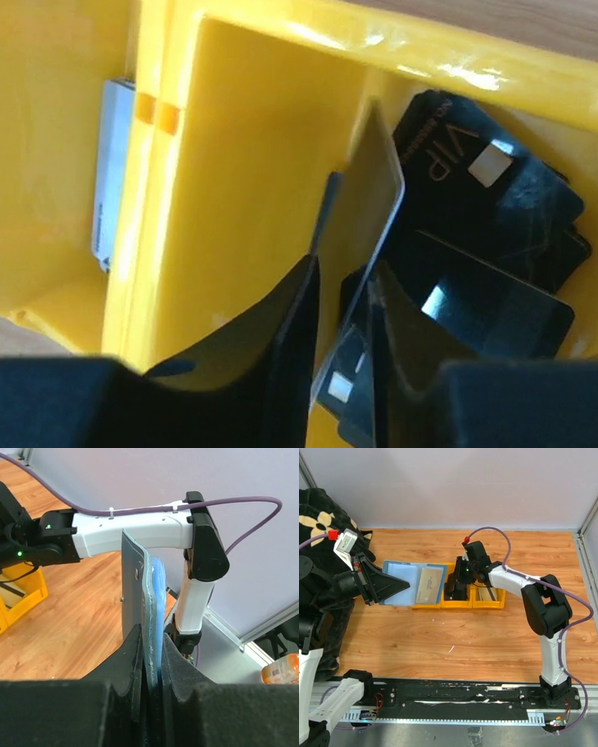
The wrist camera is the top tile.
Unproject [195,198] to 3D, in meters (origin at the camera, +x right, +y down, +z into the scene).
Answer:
(-0.025, -0.006, 0.138)

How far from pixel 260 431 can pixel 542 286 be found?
0.354 feet

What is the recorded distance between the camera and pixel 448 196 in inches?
6.14

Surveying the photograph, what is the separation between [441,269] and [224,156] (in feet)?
0.235

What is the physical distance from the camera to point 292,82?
14.6 centimetres

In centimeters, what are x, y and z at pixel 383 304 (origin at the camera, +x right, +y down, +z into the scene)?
(1.7, 1.6, 10.5)

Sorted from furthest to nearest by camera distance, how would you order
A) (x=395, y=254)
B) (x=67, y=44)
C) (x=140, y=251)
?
(x=67, y=44) > (x=395, y=254) > (x=140, y=251)

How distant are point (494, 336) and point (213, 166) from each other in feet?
0.310

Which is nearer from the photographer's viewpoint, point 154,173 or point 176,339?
point 154,173

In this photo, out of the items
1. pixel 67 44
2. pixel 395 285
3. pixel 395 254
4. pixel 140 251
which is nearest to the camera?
pixel 395 285

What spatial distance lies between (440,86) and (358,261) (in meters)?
0.060

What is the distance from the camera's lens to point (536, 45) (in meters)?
0.143

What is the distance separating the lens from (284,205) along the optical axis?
6.69 inches

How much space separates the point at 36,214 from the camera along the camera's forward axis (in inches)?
9.66

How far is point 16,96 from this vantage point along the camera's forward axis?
0.216 meters

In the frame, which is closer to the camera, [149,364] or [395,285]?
[395,285]

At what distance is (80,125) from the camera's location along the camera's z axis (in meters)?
0.240

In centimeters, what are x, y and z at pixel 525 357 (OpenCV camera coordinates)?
(6.6, 3.9, 14.9)

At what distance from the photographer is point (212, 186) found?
140 mm

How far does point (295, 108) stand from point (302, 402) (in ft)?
0.262

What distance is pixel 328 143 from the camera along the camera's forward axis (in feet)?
0.567

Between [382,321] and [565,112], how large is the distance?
0.048 metres
